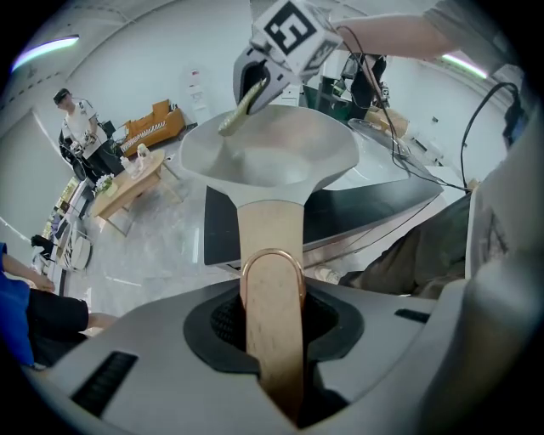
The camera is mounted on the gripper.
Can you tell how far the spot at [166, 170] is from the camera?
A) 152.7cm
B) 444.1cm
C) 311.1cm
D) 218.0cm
A)

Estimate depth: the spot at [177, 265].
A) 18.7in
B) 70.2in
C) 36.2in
C)

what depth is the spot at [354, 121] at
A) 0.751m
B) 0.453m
B)

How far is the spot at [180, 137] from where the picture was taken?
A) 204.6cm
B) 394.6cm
A)

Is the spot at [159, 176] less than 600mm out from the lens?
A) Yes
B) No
B)

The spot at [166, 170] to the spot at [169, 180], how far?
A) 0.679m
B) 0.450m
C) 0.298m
C)

